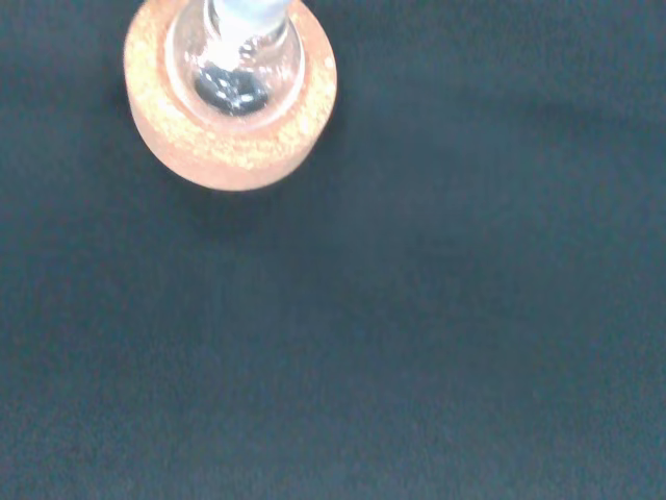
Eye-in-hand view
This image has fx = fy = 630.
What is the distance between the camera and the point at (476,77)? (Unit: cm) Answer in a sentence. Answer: The point at (476,77) is at a depth of 29.6 centimetres.
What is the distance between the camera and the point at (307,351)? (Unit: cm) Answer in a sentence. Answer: The point at (307,351) is at a depth of 25.2 centimetres.
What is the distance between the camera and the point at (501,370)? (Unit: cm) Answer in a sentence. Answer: The point at (501,370) is at a depth of 27.0 centimetres.
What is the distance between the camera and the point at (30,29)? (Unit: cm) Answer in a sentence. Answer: The point at (30,29) is at a depth of 25.1 centimetres.
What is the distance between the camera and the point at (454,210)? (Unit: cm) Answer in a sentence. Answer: The point at (454,210) is at a depth of 28.0 centimetres.
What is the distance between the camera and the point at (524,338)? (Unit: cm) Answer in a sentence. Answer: The point at (524,338) is at a depth of 27.6 centimetres.
